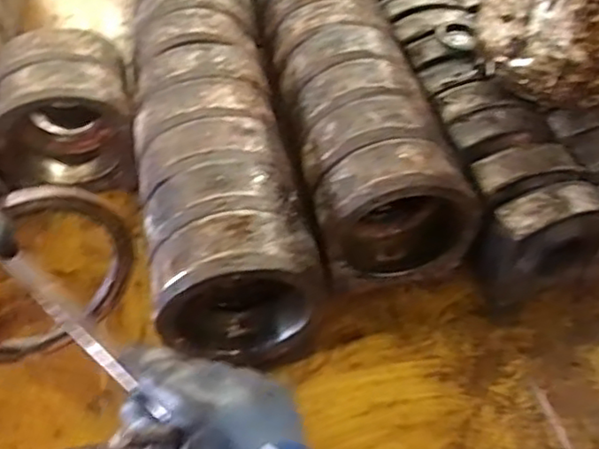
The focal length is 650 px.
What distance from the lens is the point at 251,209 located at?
84.2cm

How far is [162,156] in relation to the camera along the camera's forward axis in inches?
36.90

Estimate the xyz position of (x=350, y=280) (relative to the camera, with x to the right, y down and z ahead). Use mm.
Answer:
(80, 88, 1027)

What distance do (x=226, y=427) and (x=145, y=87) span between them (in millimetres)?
786

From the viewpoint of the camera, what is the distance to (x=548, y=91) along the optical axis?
1004 mm

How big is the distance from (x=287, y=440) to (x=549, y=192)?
66.5 centimetres

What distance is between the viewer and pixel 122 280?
0.554 metres

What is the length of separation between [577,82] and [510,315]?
366 millimetres

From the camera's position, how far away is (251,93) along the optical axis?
1.002 meters

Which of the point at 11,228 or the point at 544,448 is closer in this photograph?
the point at 11,228

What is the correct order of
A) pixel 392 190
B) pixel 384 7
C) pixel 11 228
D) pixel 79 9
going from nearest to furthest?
pixel 11 228, pixel 392 190, pixel 384 7, pixel 79 9

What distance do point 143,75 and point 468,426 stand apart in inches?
28.74

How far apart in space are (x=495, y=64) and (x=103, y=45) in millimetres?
653

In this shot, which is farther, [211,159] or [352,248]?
[352,248]

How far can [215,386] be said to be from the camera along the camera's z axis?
385mm

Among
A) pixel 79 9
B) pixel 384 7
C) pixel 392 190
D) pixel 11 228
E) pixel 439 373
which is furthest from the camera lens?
pixel 79 9

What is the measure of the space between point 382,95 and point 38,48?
0.568 m

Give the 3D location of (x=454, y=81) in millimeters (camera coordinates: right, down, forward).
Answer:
(259, -239, 1083)

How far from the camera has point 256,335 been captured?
941 mm

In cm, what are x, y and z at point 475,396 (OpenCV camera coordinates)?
(25.0, 24.4, 94.3)

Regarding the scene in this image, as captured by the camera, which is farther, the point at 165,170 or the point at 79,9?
the point at 79,9

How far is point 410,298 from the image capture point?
103.3 centimetres

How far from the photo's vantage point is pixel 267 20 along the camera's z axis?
1184 mm
